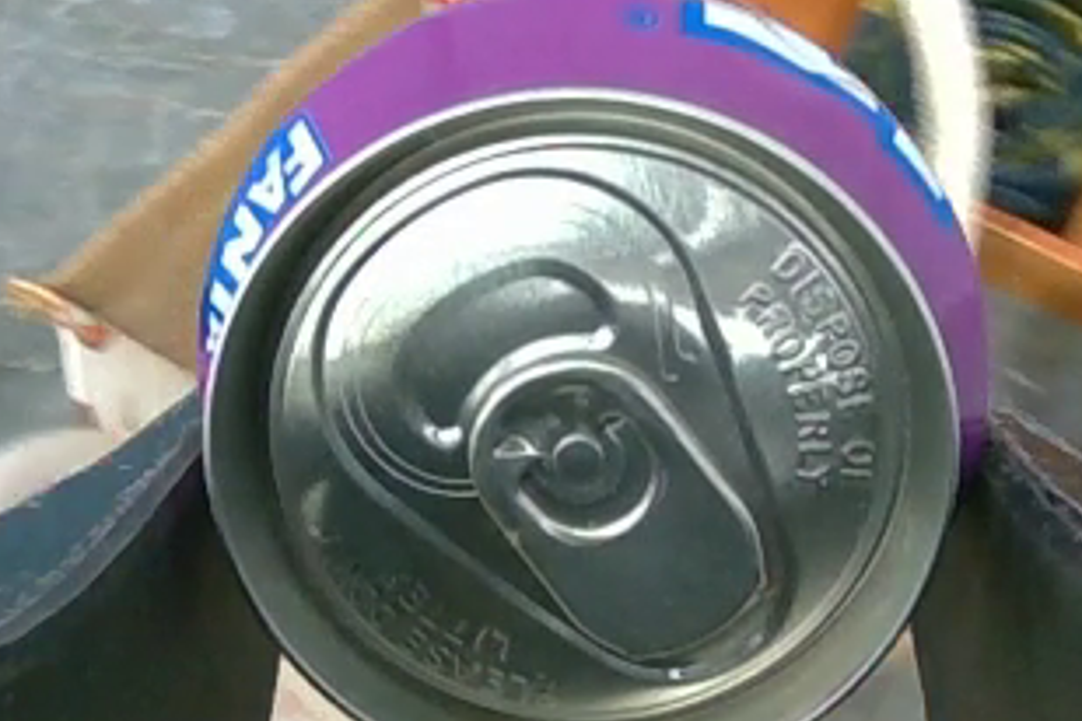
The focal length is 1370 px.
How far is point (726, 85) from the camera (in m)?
0.102
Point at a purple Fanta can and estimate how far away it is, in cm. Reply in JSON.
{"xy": [597, 344], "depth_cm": 10.3}
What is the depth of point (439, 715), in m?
0.109
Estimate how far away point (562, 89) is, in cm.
10.1
